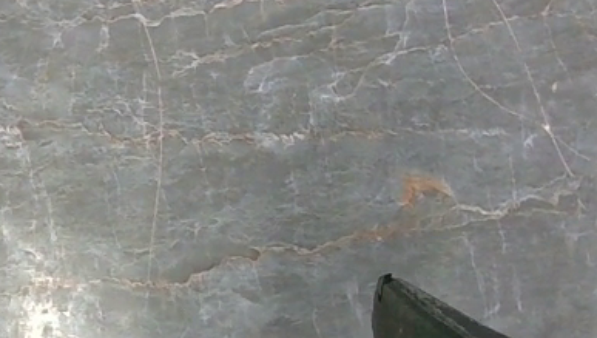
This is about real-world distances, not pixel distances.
I'm wondering how far the point at (536,230) is from the point at (153,51).
Approx. 170 mm
Depth reading at the point at (193,287)?
Approx. 267 mm
Please tell me the depth of the point at (523,88) as seen from the camera.
Approx. 282 mm
what depth is the point at (594,60) at
Approx. 284 mm
how far is it the point at (193,287) to the point at (68,295)
Approx. 53 mm
